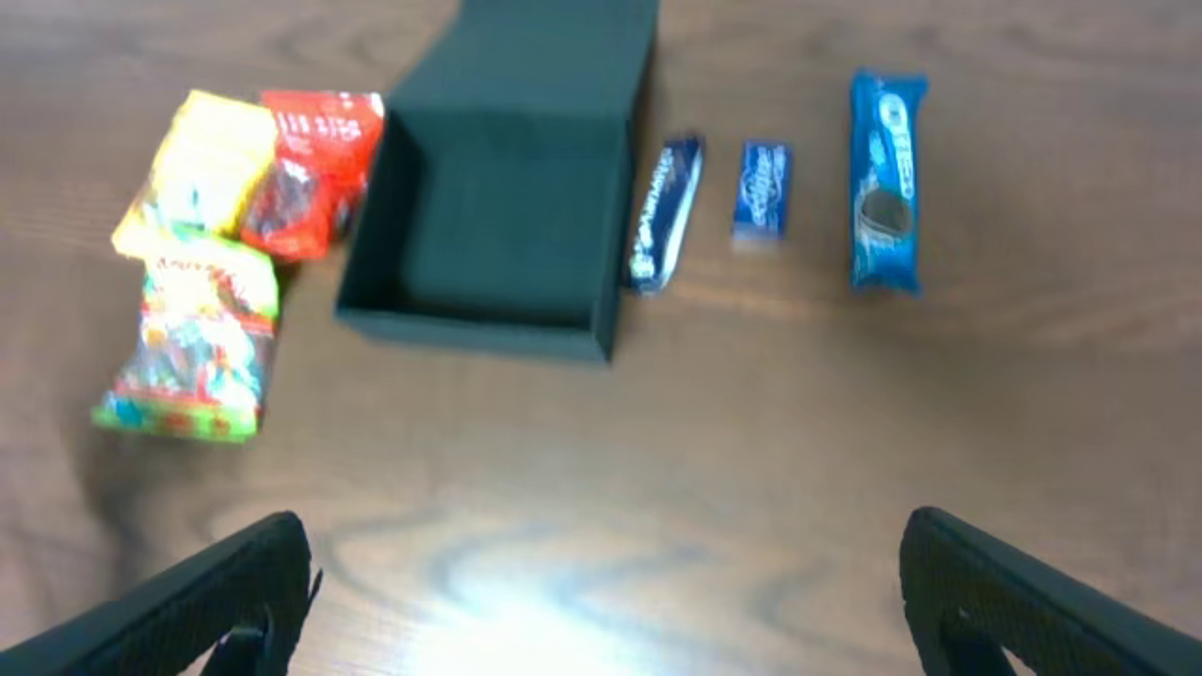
Prompt: If an object at the centre and the blue packet at (887, 94) were listed from left to right, would the blue packet at (887, 94) be listed after or before the centre object?
Response: After

Prompt: Was the camera aimed too far left to have the blue packet at (887, 94) centred?
Response: Yes

Prompt: A curtain drawn across the picture starting from the right side would cover which first, the dark blue chocolate bar at (761, 203) or the yellow packet at (215, 156)?
Response: The dark blue chocolate bar

Prompt: Working rightmost-first in the camera view, which should be grasped before the other, the red packet at (327, 121) or the dark blue chocolate bar at (761, 203)?
Response: The dark blue chocolate bar

Prompt: Suppose a robot must pull the red packet at (327, 121), not push it, so it ends up further off-centre in the image. Which side of the red packet at (327, 121) should the gripper hold, right or left?
Response: Left

